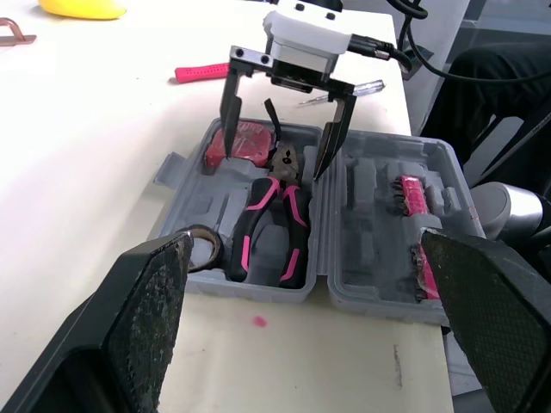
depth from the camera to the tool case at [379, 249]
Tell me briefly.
0.258 m or so.
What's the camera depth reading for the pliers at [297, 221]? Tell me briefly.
Somewhere near 0.263 m.
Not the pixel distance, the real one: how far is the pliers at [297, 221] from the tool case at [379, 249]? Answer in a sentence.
They're about 0.066 m apart.
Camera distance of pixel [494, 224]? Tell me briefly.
0.358 m.
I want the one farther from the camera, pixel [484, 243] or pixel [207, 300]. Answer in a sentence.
The farther one is pixel [207, 300].
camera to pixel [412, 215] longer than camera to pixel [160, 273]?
yes
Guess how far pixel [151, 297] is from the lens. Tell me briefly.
Around 0.071 m.
